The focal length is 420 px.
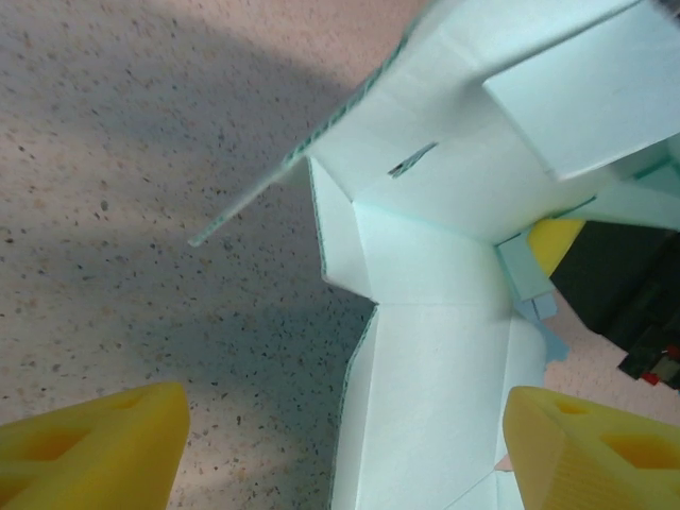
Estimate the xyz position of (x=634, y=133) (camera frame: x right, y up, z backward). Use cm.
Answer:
(6.6, 2.7, -9.1)

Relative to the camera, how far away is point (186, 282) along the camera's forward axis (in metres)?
0.213

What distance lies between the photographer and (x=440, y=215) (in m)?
0.185

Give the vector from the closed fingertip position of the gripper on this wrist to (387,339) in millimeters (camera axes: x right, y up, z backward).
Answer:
(16, 2, -62)

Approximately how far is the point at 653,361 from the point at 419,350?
100 mm

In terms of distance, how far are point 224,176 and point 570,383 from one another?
380mm

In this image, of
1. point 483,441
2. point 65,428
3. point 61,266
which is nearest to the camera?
point 65,428

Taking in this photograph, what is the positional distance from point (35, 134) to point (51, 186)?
0.027 metres

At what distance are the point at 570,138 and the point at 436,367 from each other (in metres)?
0.117

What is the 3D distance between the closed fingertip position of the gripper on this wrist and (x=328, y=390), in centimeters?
15.5

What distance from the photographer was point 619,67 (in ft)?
0.317

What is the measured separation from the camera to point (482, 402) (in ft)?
0.723

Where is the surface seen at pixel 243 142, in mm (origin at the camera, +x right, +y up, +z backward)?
(-62, 72, -266)

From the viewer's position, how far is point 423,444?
0.582 feet

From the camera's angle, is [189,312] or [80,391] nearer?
[80,391]

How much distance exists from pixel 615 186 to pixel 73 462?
0.240 meters

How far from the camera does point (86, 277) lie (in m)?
0.186

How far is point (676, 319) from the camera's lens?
16.7 cm

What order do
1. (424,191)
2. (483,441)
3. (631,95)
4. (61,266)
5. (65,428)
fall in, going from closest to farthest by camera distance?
(65,428) < (631,95) < (424,191) < (61,266) < (483,441)

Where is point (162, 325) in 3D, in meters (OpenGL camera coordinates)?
(-0.086, -0.034, -0.199)

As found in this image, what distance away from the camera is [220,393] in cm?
20.4

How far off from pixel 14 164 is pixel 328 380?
191mm

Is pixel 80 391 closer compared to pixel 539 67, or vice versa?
pixel 539 67

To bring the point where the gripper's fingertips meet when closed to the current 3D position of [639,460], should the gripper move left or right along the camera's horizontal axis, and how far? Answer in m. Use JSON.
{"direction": "right", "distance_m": 0.050}

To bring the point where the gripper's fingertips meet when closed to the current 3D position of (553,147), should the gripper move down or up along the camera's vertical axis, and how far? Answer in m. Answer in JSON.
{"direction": "up", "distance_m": 0.059}

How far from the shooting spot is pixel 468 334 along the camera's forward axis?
8.07 inches
